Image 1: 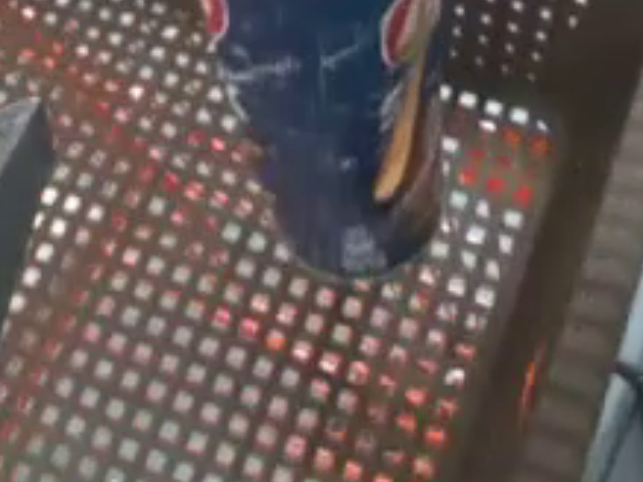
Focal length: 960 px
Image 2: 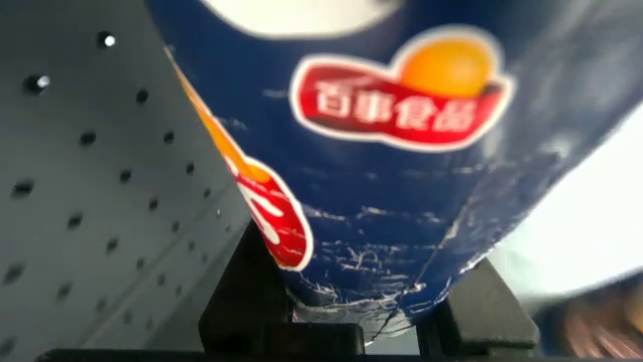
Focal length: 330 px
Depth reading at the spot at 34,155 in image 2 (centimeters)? The spot at 34,155 in image 2 has a depth from the camera of 10.3 centimeters.
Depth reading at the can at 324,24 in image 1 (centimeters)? The range from the camera to the can at 324,24 in image 1 is 20.3 centimeters.
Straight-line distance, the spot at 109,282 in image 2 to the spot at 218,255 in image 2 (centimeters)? From the spot at 109,282 in image 2 to the spot at 218,255 in image 2 it is 8.1 centimeters.
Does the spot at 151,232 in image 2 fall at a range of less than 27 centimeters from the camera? yes
